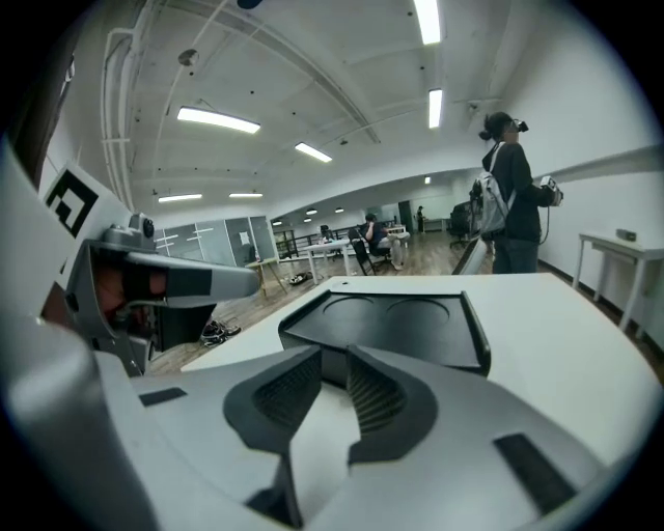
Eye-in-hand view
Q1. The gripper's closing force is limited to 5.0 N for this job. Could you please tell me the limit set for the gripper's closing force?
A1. 5.0 N

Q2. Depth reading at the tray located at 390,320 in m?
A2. Looks like 0.18 metres.

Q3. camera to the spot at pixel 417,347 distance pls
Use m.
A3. It's roughly 0.13 metres from the lens.

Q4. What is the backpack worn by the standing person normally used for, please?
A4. It is normally used for carrying belongings on one's back.

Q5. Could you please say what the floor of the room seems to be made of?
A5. It seems to be made of wood or wood-look planks.

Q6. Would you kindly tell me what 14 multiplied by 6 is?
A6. 84

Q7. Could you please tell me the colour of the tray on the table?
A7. Black

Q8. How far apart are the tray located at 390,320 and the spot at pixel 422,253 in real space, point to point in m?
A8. Straight line: 4.02 metres.

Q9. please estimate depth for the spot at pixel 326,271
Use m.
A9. The depth is 3.67 metres.

